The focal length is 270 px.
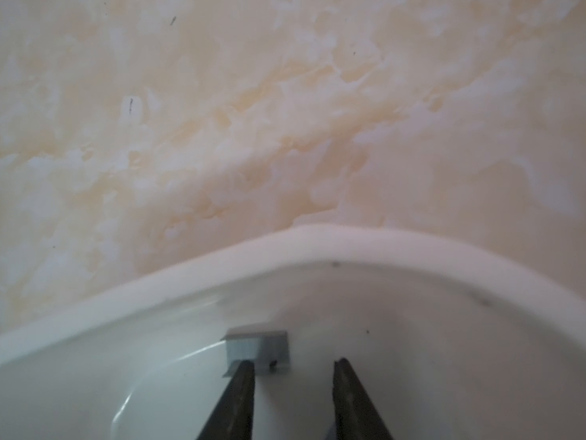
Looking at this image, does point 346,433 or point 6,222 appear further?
point 6,222

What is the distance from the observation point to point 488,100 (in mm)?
107

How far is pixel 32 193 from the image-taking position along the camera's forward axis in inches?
5.40

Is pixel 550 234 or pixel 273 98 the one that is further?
pixel 273 98

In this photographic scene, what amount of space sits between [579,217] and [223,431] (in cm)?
13.2

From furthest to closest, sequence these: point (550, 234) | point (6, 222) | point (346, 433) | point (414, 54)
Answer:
point (6, 222), point (414, 54), point (550, 234), point (346, 433)

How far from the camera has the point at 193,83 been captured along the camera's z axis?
0.434ft

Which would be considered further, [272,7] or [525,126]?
[272,7]

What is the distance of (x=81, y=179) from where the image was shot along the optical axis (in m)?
0.134

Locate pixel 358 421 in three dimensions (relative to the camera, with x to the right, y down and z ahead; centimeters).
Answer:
(1.6, 4.7, 6.6)

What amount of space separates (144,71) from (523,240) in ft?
0.601

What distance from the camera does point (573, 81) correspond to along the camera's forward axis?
0.104m

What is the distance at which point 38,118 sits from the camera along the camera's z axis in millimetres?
145

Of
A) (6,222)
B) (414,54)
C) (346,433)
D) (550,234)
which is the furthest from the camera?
(6,222)

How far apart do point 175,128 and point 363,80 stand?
3.55 inches

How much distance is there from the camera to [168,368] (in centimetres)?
10.5

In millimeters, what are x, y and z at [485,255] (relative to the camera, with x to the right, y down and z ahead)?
(69, 12, 96)

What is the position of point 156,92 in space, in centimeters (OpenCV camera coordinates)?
(-6.9, -6.0, 13.5)

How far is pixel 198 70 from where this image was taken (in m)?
0.133

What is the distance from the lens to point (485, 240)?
0.098m

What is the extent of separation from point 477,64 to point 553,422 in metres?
0.122

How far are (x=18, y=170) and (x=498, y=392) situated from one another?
0.762ft

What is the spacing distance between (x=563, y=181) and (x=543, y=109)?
2.7cm
